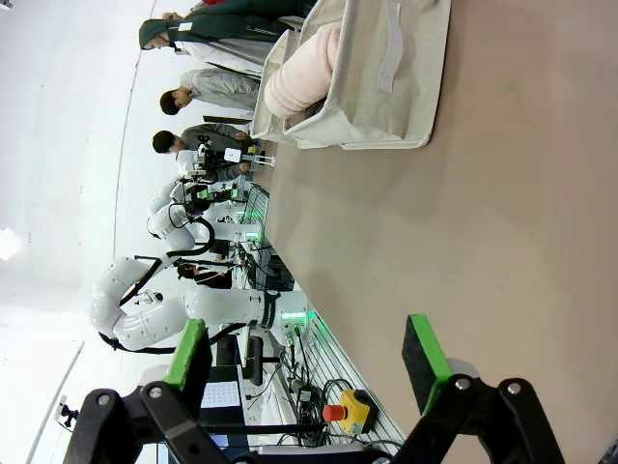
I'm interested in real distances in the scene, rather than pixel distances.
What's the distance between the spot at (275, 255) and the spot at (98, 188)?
about 3453 mm
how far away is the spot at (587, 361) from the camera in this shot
about 172 mm
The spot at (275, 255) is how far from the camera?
about 2295 mm
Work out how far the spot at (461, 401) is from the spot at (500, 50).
about 328 mm
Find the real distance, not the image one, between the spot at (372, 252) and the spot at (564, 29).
about 373 mm
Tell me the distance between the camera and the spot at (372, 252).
about 489 mm
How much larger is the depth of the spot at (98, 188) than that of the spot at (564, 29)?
about 4051 mm
